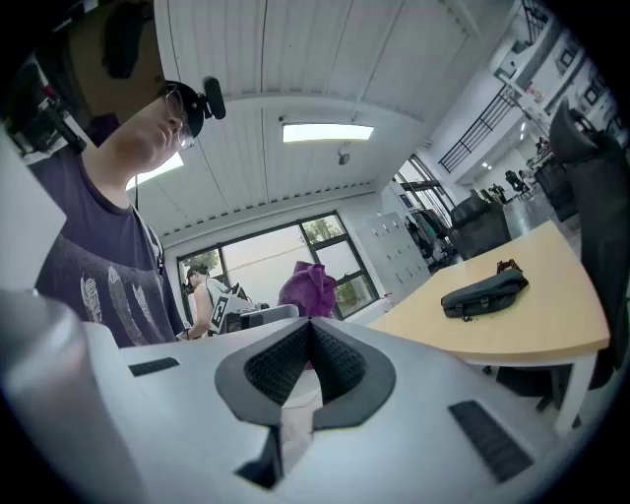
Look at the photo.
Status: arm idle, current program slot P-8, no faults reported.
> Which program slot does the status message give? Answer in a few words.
Program slot P-8
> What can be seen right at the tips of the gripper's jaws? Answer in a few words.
A purple, soft-looking object
> i need the depth for pixel [346, 282]
About 2.93 m.
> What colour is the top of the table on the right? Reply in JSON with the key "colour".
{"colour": "light brown"}
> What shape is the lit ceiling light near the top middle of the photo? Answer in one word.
Rectangular
> Is the spot at [310, 288] or is pixel [431, 271] the farther one from the camera?
Pixel [431, 271].
